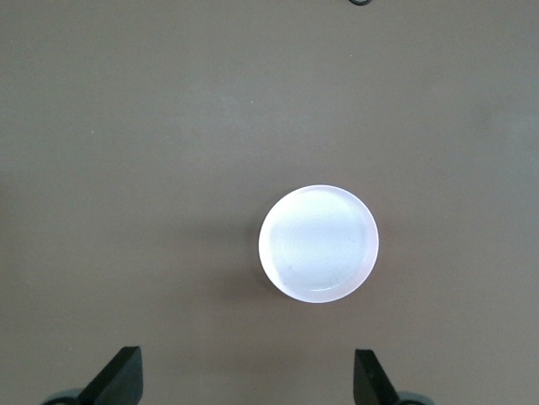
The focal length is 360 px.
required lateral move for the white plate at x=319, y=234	Right.
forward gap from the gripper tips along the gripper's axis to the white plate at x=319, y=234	399 mm.
